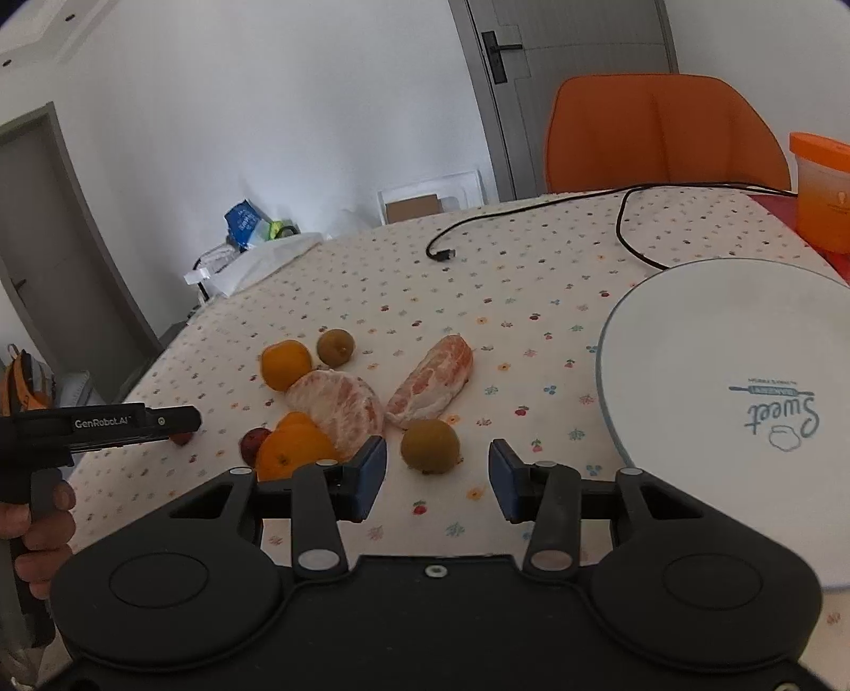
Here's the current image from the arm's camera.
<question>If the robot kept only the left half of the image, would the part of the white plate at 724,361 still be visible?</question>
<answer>No.</answer>
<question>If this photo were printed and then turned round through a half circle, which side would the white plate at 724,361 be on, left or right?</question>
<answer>Left.</answer>
